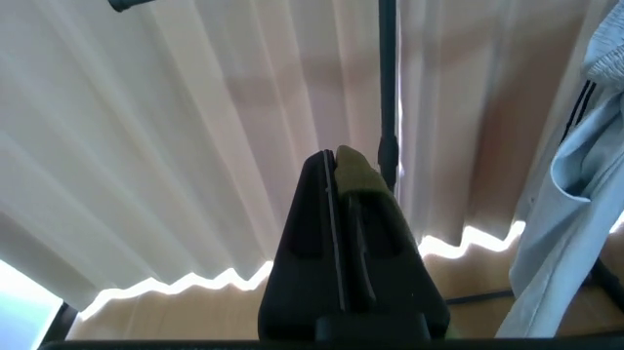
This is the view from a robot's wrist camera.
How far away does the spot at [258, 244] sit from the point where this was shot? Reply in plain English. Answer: That's 1081 millimetres.
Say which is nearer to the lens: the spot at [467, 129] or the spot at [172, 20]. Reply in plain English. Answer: The spot at [172, 20] is nearer the lens.
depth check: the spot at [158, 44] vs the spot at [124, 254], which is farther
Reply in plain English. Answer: The spot at [124, 254], I'd say.
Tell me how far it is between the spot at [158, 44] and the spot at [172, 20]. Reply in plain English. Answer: I get 57 millimetres.
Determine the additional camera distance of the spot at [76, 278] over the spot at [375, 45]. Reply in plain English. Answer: 534 millimetres more distance.
